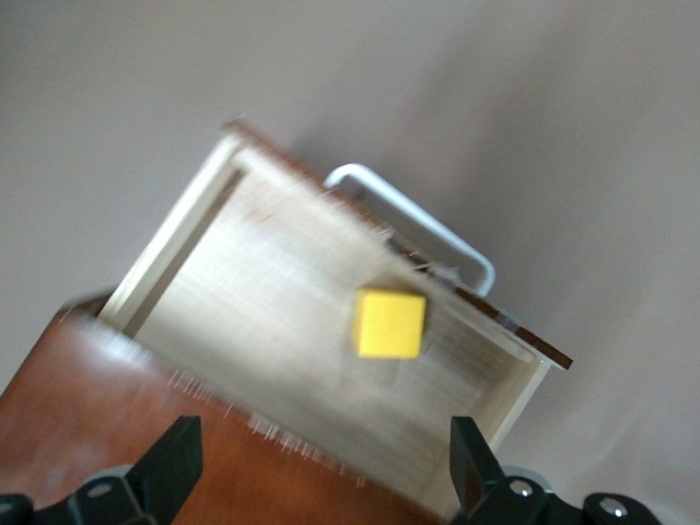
I'm about to grab the block. How wide is it? [inches] Answer: 2.3 inches
What's the depth to the white handle? [inches] Answer: 16.6 inches
How far away from the viewer does the block sit? [inches] Answer: 14.0 inches
Find the distance between the white handle at pixel x=361, y=174 and the block at pixel x=387, y=325. [inches] Answer: 6.2 inches
